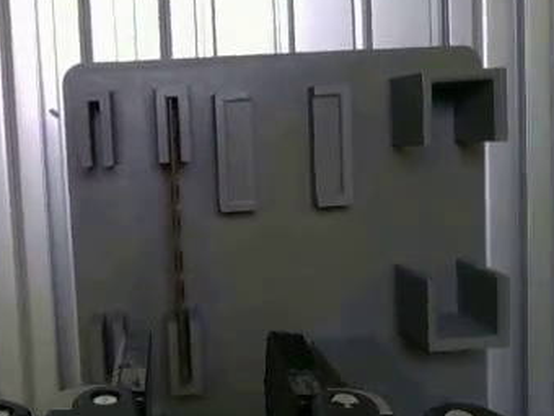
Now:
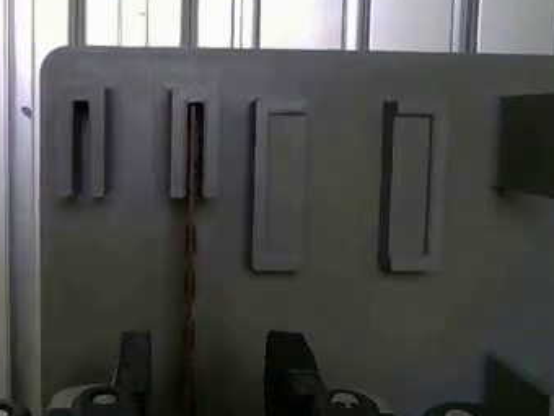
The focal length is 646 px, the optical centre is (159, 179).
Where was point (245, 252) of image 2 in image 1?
[215, 199]
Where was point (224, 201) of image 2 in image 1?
[197, 164]
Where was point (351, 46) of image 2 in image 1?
[281, 50]
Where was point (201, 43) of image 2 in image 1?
[175, 55]
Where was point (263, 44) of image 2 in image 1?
[219, 53]
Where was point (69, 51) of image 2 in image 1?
[82, 67]
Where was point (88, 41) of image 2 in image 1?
[95, 59]
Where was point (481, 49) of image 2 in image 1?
[375, 46]
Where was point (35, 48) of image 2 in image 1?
[57, 67]
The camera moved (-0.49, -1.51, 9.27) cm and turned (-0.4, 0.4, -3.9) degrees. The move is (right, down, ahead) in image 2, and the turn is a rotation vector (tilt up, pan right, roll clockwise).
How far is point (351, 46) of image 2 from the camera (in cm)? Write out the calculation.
Match in image 1: (281, 50)
Lens distortion: small
Corrected for the turn = (281, 50) rotated by (0.4, -0.4, 3.9) degrees = (285, 54)
Disparity in x = 285 - 351 = -66 px
Pixels from centre = 285 - 159 = 126 px
Depth = (focal length × move right - pixels from centre × move ahead) / disparity = (646 × (-0.49) - 126 × 9.27) / (-66) = (-316.54 - 1168.02) / (-66) = -1484.56 / (-66) = 22.5 cm
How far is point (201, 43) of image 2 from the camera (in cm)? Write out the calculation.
Match in image 1: (175, 55)
Lens distortion: small
Corrected for the turn = (175, 55) rotated by (0.4, -0.4, 3.9) degrees = (179, 52)
Disparity in x = 179 - 201 = -22 px
Pixels from centre = 179 - 159 = 20 px
Depth = (focal length × move right - pixels from centre × move ahead) / disparity = (646 × (-0.49) - 20 × 9.27) / (-22) = (-316.54 - 185.4) / (-22) = -501.94 / (-22) = 22.8 cm
